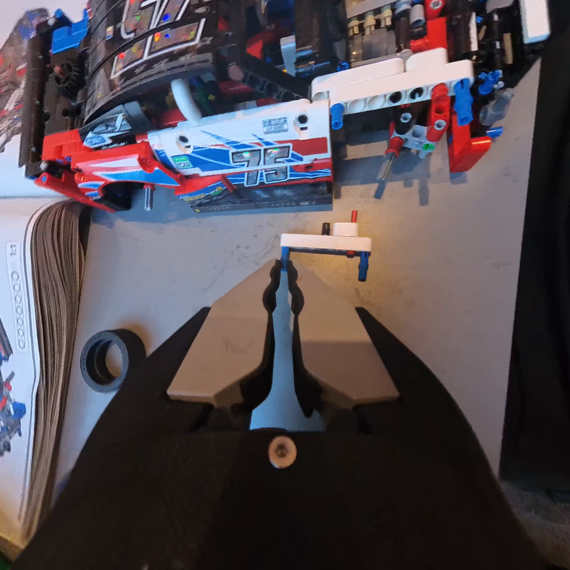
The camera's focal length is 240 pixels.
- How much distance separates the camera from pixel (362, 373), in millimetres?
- Along the camera's viewing axis, pixel (362, 373) is 70 mm out.
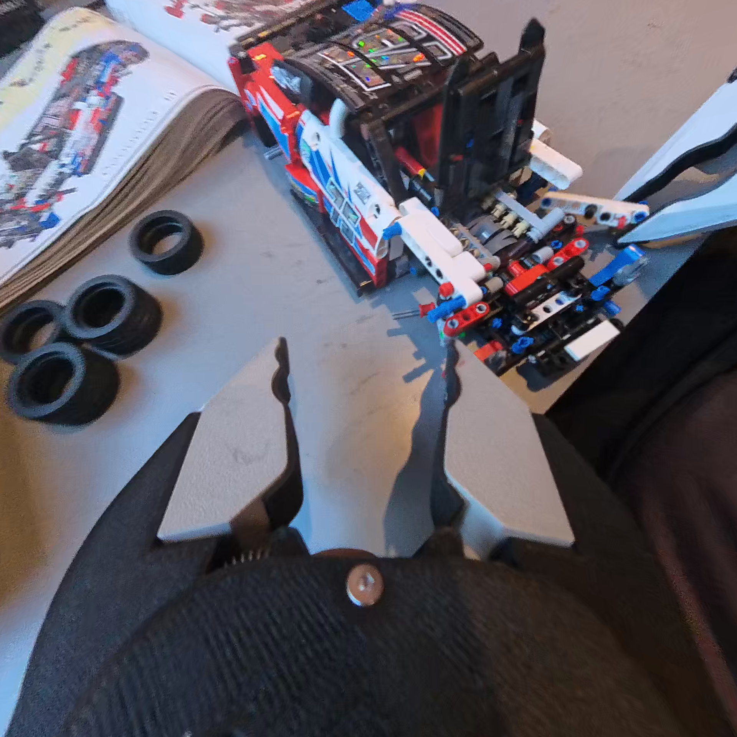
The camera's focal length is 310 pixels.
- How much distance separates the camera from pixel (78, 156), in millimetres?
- Along the camera's viewing axis, pixel (78, 156) is 220 mm out.
